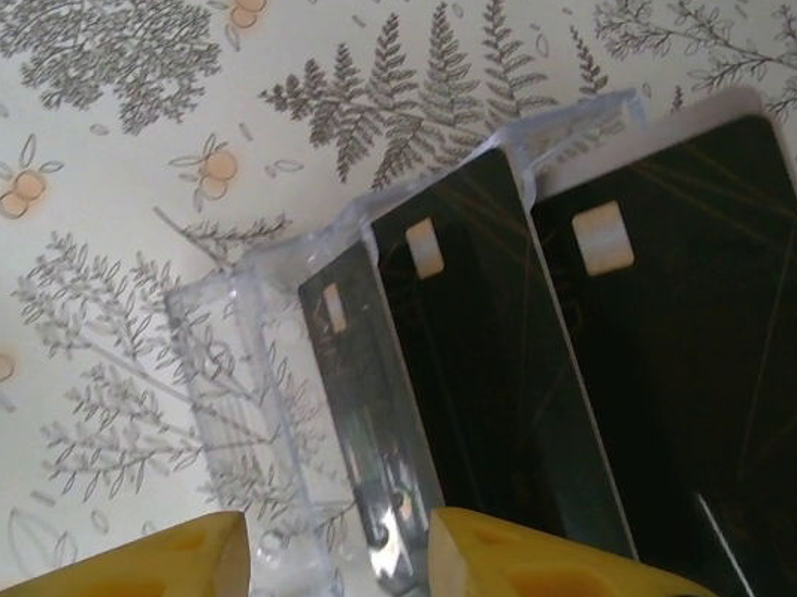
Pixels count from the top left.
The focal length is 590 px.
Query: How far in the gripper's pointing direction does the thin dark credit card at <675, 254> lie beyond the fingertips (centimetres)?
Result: 1.8 cm.
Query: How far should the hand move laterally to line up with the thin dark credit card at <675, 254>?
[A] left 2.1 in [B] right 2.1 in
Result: B
